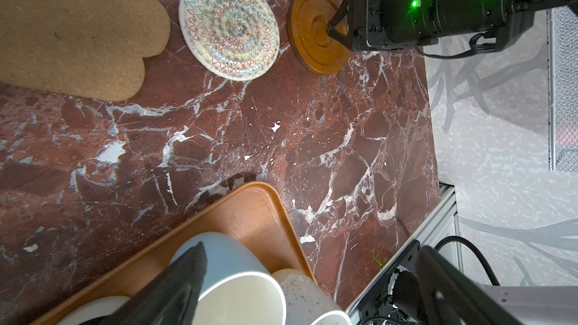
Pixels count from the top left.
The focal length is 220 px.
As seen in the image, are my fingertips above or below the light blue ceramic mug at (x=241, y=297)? Above
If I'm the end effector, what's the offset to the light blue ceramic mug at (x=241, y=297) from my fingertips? Left: 6.2 cm / down: 12.9 cm / forward: 5.7 cm
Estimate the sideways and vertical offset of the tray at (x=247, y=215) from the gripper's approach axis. Left: 7.1 cm / down: 10.6 cm
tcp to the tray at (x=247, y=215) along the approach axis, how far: ~12.9 cm
